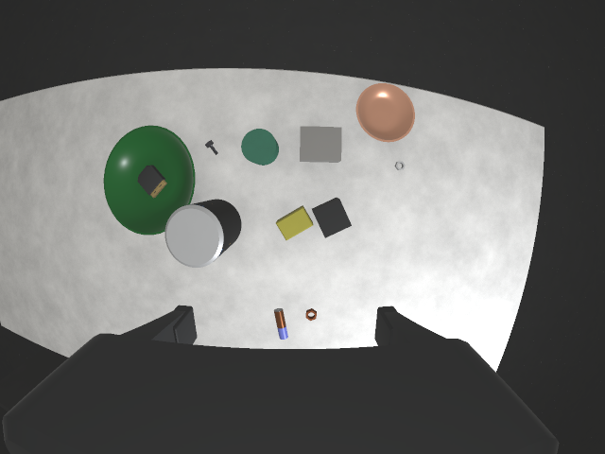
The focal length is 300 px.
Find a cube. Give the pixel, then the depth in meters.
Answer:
(331, 217), 0.387 meters

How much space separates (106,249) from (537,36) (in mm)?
1871

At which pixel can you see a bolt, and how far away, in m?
[211,147], 0.404 m

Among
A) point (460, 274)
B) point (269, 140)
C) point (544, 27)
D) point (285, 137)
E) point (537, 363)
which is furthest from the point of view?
point (537, 363)

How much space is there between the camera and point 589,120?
978 mm

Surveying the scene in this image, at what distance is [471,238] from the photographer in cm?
43.3

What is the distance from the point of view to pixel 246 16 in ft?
3.08

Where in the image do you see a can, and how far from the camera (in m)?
[202, 232], 0.319 m

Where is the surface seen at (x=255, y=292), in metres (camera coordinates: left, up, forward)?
(0.072, -0.101, 0.445)

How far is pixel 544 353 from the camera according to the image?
3.862 ft

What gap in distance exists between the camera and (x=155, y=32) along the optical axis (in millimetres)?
940

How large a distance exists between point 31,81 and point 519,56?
2.42 meters

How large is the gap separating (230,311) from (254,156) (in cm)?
24.6

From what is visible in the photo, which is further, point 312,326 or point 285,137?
point 312,326

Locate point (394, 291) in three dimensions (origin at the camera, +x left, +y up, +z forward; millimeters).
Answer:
(-146, -103, 445)

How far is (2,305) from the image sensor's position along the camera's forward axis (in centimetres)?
46.0

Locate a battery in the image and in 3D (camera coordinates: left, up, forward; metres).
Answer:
(281, 323), at (0.033, -0.149, 0.438)

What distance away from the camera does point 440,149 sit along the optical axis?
1.349 ft

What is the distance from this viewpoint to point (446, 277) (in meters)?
0.44

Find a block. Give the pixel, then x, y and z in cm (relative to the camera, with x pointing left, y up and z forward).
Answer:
(294, 222), at (1.1, 0.6, 39.4)

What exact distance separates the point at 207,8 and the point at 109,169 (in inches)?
38.56

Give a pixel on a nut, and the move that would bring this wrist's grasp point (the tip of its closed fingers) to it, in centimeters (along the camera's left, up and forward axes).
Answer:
(311,311), offset (-2.2, -8.3, 30.6)

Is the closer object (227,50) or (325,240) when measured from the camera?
(325,240)
